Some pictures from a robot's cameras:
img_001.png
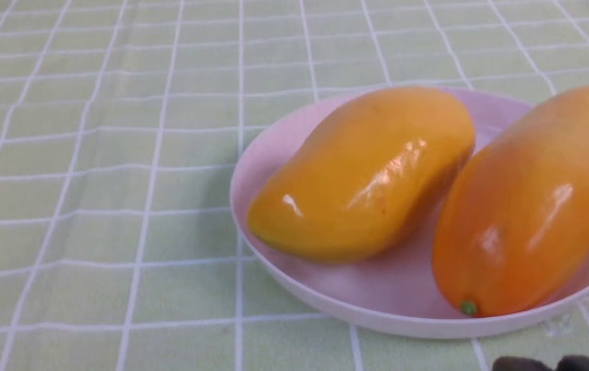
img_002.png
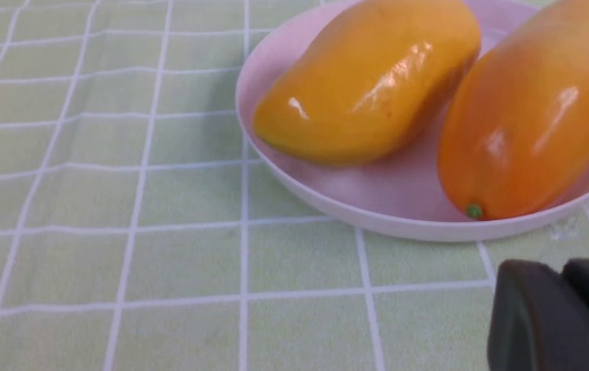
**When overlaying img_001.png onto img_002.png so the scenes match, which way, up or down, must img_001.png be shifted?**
up

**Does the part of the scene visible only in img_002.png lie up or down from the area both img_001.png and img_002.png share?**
down

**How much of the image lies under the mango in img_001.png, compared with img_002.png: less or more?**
less

